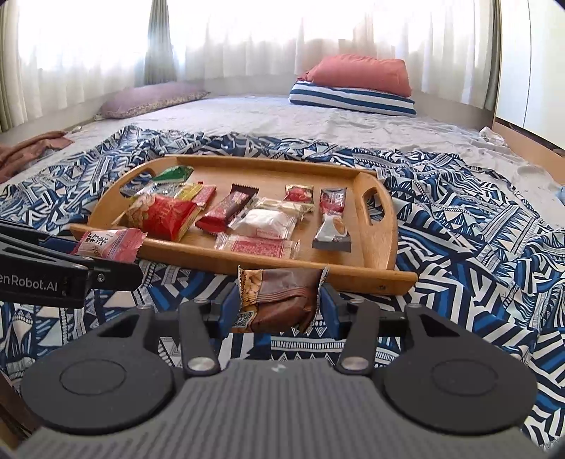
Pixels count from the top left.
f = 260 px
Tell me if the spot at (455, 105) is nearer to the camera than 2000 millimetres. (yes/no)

Yes

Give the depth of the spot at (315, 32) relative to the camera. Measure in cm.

About 127.6 centimetres

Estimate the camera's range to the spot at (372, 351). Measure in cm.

About 6.1 centimetres

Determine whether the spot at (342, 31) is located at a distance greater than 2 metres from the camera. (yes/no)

No

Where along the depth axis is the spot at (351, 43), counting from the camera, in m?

About 1.271 metres

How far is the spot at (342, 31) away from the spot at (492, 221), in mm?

About 1485 millimetres

